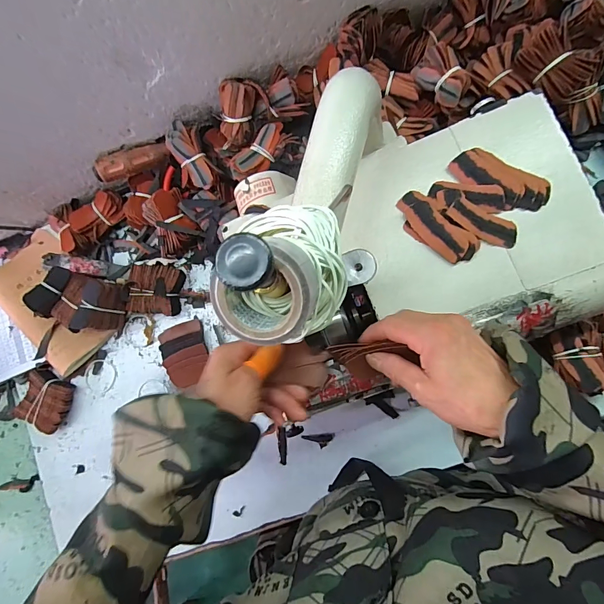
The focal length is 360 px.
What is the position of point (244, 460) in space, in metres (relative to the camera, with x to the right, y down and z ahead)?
(-0.049, 0.133, 0.306)

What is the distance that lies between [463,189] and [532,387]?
7.76 inches

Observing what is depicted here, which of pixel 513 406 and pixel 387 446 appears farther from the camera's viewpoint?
pixel 387 446

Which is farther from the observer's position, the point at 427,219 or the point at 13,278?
the point at 13,278

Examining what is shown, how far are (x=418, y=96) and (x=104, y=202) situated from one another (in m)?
0.45

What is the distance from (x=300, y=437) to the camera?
0.50 metres

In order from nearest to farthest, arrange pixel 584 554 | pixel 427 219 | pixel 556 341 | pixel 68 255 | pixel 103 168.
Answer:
pixel 584 554, pixel 427 219, pixel 556 341, pixel 103 168, pixel 68 255

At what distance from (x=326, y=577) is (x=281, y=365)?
164 millimetres

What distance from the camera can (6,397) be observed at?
1.894 feet

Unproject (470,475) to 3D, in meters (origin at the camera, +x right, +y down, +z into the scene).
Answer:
(0.203, 0.210, 0.440)

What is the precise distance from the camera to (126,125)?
0.46 meters

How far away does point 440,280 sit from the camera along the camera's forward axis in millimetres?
344

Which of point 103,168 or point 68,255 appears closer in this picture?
point 103,168

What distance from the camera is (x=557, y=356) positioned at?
0.40 metres

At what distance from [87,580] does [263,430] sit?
0.922 ft

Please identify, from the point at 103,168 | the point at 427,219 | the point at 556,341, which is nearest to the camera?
the point at 427,219

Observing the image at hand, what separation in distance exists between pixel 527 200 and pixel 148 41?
398mm

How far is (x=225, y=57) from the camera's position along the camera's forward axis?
418mm

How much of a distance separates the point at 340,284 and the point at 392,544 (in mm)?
220

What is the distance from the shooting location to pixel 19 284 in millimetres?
558

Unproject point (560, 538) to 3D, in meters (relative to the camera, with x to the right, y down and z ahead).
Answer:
(0.166, 0.152, 0.234)

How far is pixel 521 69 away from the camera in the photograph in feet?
1.36

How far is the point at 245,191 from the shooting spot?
391 mm
